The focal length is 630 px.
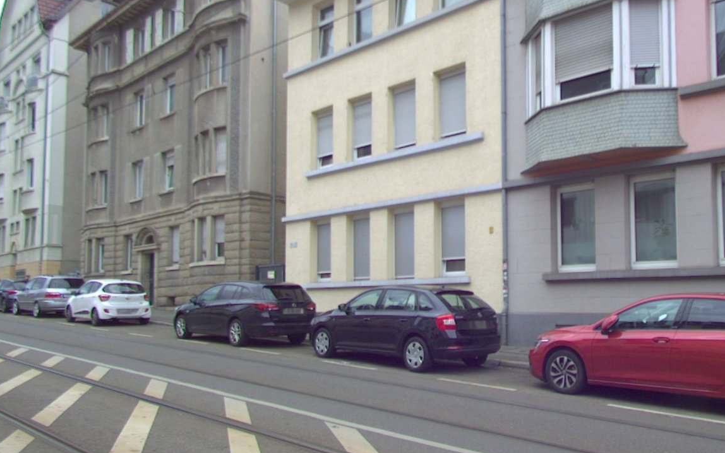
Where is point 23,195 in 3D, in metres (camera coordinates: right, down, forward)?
(-19.52, -1.71, 39.95)

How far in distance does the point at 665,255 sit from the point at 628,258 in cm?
70

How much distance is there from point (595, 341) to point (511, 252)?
5804mm

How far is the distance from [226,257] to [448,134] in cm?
1072

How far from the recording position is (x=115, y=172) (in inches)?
1265

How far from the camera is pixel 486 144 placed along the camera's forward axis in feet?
47.9

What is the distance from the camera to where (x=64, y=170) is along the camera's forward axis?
38962 millimetres

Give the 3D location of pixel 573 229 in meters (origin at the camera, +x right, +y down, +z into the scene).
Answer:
(4.64, 0.07, 13.41)

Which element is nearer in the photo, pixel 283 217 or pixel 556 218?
pixel 556 218

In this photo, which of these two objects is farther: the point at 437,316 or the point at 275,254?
the point at 275,254

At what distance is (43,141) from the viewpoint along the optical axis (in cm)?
3921

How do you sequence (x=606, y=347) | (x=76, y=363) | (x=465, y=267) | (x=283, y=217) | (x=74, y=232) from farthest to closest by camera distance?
(x=74, y=232), (x=283, y=217), (x=465, y=267), (x=76, y=363), (x=606, y=347)

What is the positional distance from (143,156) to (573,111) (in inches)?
892

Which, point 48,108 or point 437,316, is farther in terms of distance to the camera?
point 48,108

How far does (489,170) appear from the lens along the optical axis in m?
14.4

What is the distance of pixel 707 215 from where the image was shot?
34.8 ft

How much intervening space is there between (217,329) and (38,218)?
28239mm

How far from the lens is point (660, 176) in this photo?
1200 centimetres

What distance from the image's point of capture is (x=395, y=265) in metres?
16.9

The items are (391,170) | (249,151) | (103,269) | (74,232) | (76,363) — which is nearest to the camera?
(76,363)

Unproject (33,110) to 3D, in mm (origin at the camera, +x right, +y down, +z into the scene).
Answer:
(-19978, -6926, 42317)

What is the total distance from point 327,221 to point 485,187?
629 centimetres

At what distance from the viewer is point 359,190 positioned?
17.9 meters
